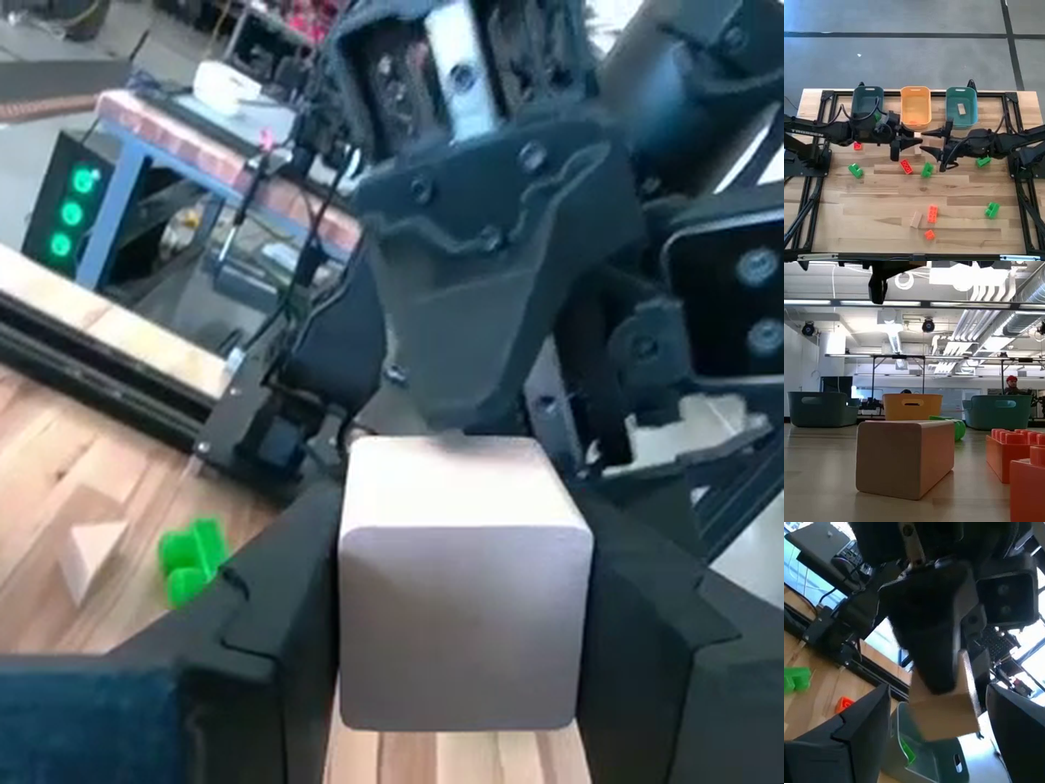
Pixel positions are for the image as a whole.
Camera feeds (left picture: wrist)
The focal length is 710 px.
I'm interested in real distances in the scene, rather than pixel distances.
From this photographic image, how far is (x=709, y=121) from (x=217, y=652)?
169 millimetres

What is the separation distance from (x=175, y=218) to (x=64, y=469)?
2085 millimetres

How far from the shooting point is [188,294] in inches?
96.14

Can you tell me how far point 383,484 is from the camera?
0.10 meters

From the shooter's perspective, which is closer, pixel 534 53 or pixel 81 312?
pixel 534 53

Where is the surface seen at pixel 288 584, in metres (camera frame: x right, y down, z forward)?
(-0.011, 0.020, 0.072)

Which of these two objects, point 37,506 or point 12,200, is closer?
point 37,506

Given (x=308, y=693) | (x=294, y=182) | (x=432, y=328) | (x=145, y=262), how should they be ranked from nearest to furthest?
(x=308, y=693) → (x=432, y=328) → (x=294, y=182) → (x=145, y=262)

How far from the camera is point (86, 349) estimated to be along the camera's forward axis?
2.020 feet

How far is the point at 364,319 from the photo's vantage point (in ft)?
1.77

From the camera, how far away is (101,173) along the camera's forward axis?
7.186ft

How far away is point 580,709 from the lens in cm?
8.5

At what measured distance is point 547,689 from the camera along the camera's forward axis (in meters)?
0.09

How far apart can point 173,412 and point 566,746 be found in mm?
415

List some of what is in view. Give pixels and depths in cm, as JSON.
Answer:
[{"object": "pale tan block", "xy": [460, 580], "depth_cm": 8.5}]

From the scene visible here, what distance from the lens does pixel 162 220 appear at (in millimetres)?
2327

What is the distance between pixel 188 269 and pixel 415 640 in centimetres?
266.5

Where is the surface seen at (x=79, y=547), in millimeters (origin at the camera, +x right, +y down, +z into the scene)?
(-189, 94, 422)
